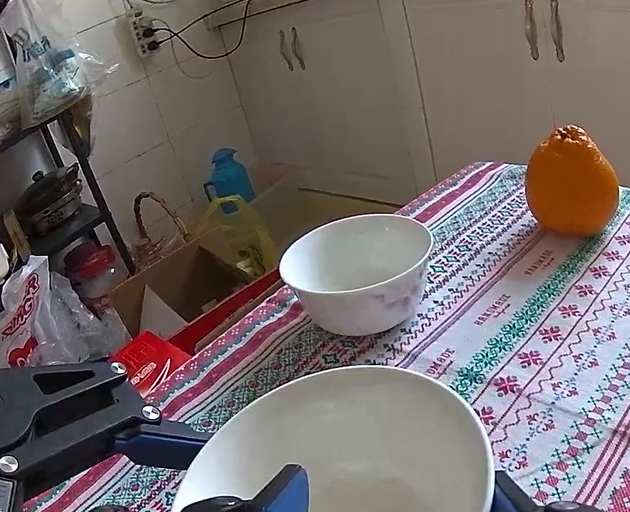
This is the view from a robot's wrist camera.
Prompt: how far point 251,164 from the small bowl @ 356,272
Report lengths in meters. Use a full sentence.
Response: The vector from point 251,164 to the small bowl @ 356,272 has a length of 1.679 metres.

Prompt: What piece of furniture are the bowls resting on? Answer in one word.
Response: Table

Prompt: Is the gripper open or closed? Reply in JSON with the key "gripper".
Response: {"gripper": "open"}

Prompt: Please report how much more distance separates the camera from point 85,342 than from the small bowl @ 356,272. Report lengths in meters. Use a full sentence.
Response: The distance from the camera to point 85,342 exceeds that to the small bowl @ 356,272 by 0.754 metres.

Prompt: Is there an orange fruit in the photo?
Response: Yes, there is an orange fruit in the photo.

